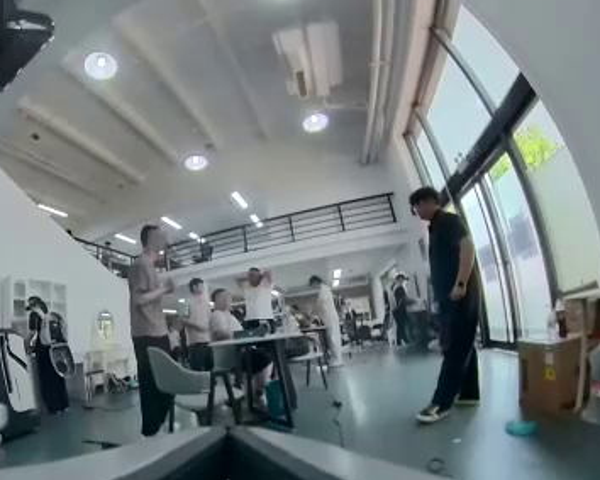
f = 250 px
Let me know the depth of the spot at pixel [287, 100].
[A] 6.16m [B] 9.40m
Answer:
[A] 6.16m
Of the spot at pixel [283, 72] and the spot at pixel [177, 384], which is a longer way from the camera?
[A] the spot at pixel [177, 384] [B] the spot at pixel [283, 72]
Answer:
[B] the spot at pixel [283, 72]
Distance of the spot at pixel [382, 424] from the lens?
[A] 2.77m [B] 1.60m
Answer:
[B] 1.60m
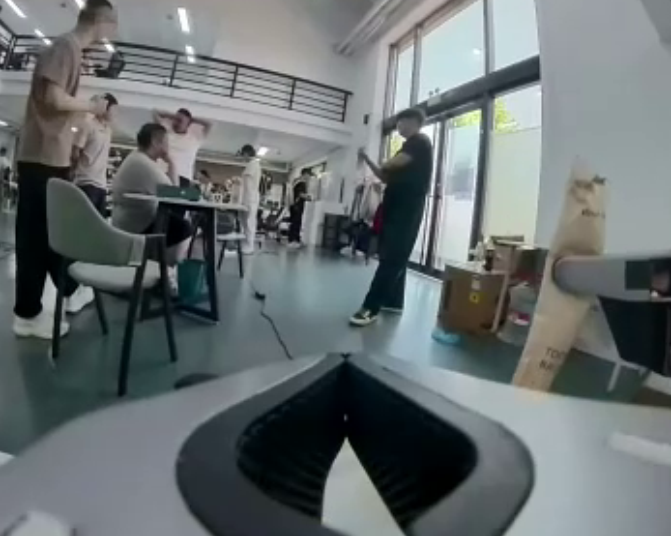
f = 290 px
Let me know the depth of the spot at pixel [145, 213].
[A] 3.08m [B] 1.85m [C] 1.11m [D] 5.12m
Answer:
[B] 1.85m
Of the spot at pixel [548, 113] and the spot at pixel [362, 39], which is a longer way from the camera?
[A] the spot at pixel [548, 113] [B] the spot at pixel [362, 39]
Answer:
[B] the spot at pixel [362, 39]
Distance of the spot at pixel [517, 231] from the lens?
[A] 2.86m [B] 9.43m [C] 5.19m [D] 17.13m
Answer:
[A] 2.86m
